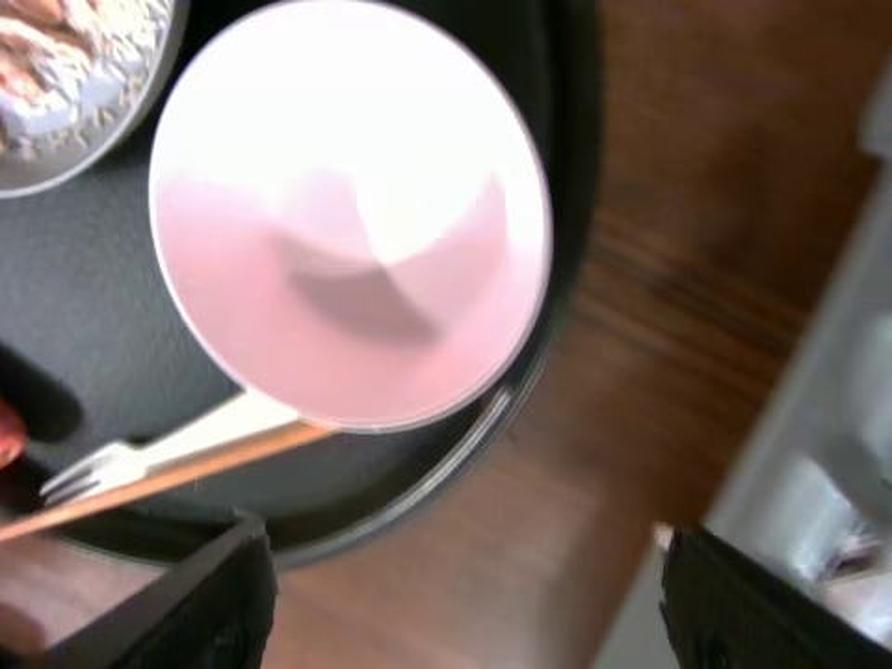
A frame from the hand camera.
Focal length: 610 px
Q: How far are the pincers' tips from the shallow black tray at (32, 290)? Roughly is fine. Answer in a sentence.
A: The shallow black tray at (32, 290) is located 26 centimetres from the end effector's fingertips.
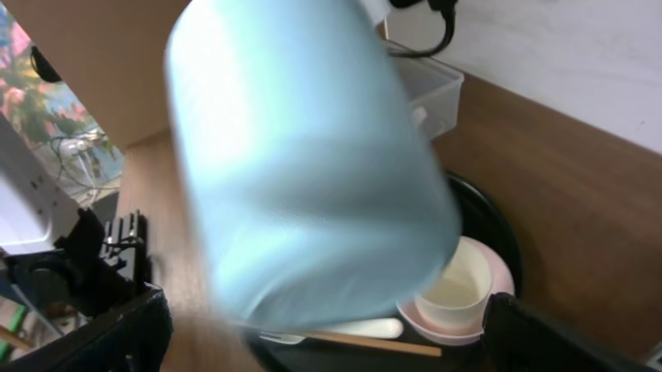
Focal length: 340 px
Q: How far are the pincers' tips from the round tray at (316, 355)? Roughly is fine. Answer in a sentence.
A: The round tray at (316, 355) is located 31 centimetres from the end effector's fingertips.
